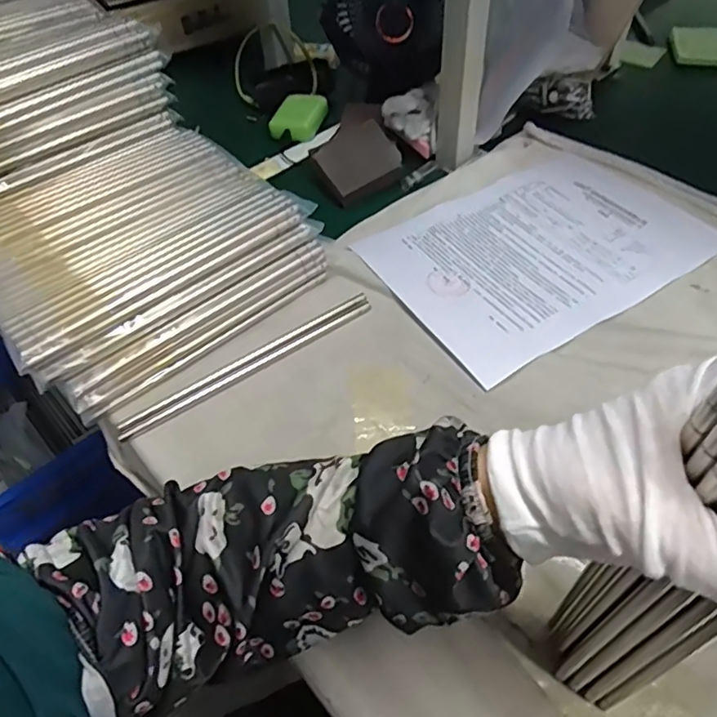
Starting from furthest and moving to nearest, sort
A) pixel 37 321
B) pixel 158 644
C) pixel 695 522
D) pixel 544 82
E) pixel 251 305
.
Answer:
pixel 544 82 → pixel 251 305 → pixel 37 321 → pixel 158 644 → pixel 695 522

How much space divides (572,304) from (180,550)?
1.237 feet

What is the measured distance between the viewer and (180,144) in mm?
527

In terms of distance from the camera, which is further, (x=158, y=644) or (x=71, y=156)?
(x=71, y=156)

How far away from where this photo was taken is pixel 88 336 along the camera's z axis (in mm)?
392

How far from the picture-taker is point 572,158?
63.6 centimetres

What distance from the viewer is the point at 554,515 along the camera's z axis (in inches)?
7.77

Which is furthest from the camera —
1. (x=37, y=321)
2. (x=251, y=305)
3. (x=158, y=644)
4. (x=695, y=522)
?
(x=251, y=305)

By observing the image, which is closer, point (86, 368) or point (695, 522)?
point (695, 522)

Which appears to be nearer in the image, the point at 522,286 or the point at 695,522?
the point at 695,522

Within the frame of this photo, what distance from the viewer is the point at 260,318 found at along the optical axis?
1.609 feet

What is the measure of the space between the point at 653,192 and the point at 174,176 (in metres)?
0.478

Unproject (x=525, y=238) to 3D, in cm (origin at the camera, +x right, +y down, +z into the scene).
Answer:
(16.4, -11.8, 54.7)

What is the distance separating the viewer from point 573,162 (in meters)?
0.628

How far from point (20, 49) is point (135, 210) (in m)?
0.163

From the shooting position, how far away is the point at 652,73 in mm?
754

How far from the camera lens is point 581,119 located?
0.679 metres

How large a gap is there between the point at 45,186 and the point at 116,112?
3.82 inches

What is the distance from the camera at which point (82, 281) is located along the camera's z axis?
40.2cm

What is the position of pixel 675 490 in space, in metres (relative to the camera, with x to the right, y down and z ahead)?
(0.099, 0.041, 0.174)

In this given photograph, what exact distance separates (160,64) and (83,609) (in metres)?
0.481

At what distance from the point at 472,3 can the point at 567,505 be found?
0.476 m

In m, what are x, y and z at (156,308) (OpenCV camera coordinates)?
(-0.151, -0.037, 0.417)
